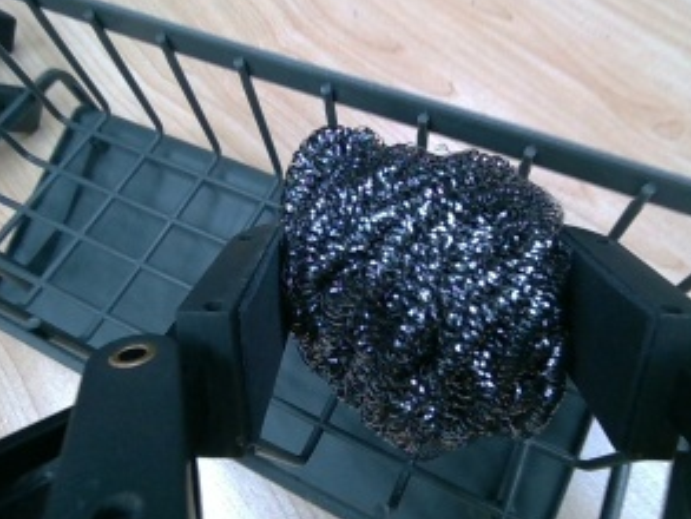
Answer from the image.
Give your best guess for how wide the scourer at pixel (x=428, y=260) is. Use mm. 47 mm.
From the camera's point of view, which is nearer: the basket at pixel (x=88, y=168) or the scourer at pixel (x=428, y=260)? The scourer.
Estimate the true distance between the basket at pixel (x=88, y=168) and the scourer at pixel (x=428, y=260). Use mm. 178 mm.
